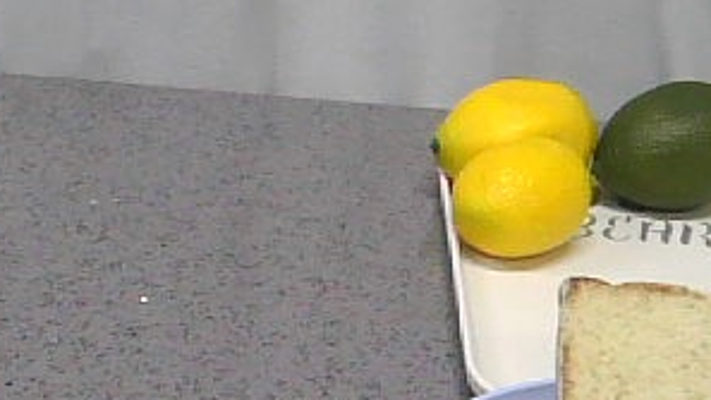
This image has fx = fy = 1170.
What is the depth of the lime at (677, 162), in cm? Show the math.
True size ≈ 6.6 cm
Opposite edges: (677, 82), (677, 209)
Size in the image = 209 − 82 = 127 px
Distance = focal length × true size ÷ size in the image = 1170 × 6.6 ÷ 127 = 60.8 cm
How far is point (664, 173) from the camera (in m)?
0.604
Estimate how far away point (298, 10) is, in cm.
73.4
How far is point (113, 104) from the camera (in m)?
0.727
